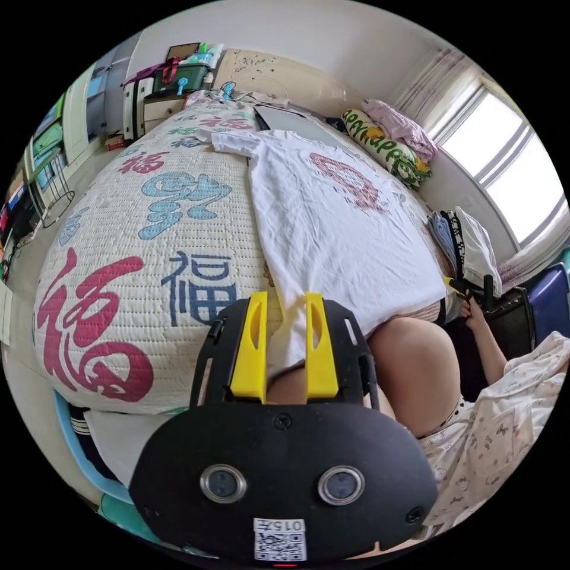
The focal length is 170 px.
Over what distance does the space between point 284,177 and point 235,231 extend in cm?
28.3

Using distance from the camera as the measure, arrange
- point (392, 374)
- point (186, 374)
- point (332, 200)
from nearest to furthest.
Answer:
point (186, 374) → point (392, 374) → point (332, 200)

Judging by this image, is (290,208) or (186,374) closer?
(186,374)

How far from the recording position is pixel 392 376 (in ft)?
0.945

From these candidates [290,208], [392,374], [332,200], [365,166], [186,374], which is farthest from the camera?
[365,166]

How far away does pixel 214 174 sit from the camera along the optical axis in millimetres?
392

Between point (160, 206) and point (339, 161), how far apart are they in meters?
0.900

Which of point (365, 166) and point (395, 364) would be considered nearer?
point (395, 364)

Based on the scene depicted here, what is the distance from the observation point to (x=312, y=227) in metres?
0.389

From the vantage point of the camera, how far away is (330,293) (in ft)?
1.080

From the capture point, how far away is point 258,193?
0.396 meters

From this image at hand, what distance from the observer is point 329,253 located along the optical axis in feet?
1.216

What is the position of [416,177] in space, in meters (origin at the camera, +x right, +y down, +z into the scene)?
(1.832, -1.590, 1.581)

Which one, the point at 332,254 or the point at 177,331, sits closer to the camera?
the point at 177,331

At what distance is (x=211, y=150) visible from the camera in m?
0.440

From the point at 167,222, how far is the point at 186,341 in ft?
0.798

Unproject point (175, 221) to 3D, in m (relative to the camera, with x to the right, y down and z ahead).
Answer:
(-0.231, -0.145, 0.284)

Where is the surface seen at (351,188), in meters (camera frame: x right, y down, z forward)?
(0.269, -0.424, 0.586)

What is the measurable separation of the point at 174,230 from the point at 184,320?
186 millimetres

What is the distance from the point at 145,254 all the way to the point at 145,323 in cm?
12.6

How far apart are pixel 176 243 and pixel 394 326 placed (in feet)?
1.676

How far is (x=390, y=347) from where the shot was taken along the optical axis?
322mm

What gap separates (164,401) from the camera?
21.8 centimetres
